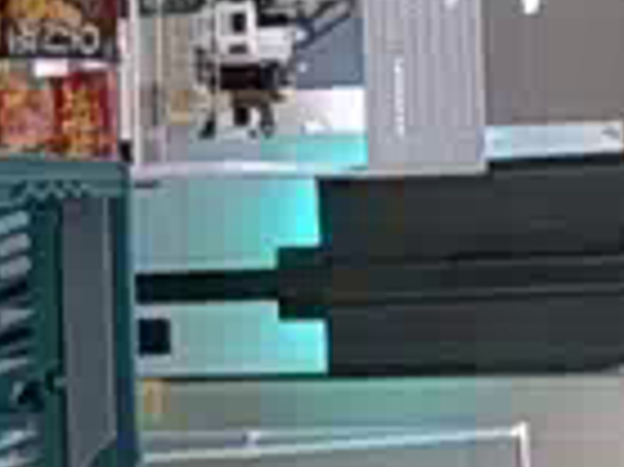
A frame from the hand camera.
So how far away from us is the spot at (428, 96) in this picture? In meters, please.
Estimated at 1.64 metres.

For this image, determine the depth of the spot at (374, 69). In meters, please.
It's about 1.64 metres away.

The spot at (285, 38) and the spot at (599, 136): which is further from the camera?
I think the spot at (285, 38).

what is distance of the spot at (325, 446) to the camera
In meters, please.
Approximately 2.08 metres.

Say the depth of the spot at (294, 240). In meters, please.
It's about 2.33 metres away.

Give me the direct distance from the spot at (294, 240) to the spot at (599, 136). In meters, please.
My estimate is 0.73 metres.

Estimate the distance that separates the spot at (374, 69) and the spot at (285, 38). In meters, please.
It comes to 6.29 metres.

